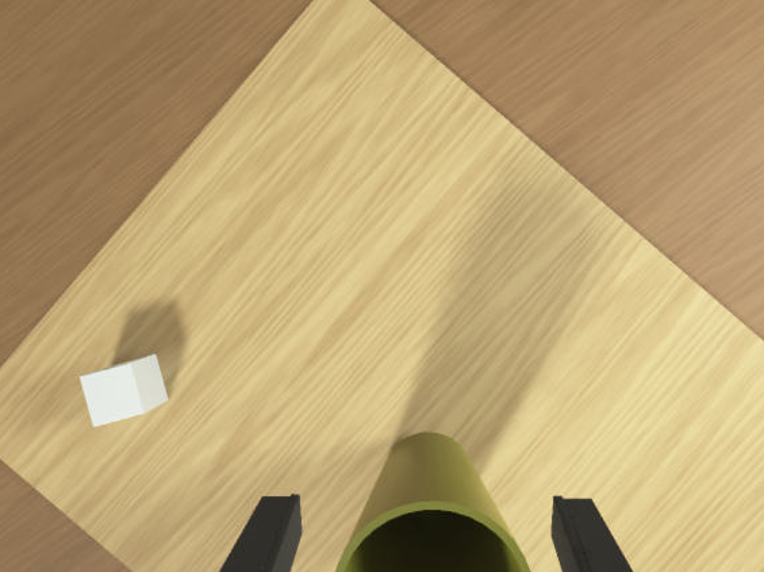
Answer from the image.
Describe the move, relative to the hand, that would put the fingertips at the cup located at [432, 536]. Measure in cm. Count right and up and forward as positive.
=> [0.3, -11.1, 12.0]
left or right of the gripper, the block located at [123, 390]?
=> left
would 25 cm of forward travel leave the gripper short of the block located at [123, 390]
True or false?
=> false
